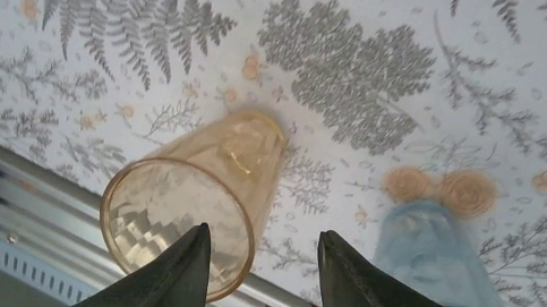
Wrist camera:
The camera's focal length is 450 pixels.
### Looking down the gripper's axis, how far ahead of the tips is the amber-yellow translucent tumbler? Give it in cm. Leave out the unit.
5.3

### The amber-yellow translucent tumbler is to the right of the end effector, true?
No.

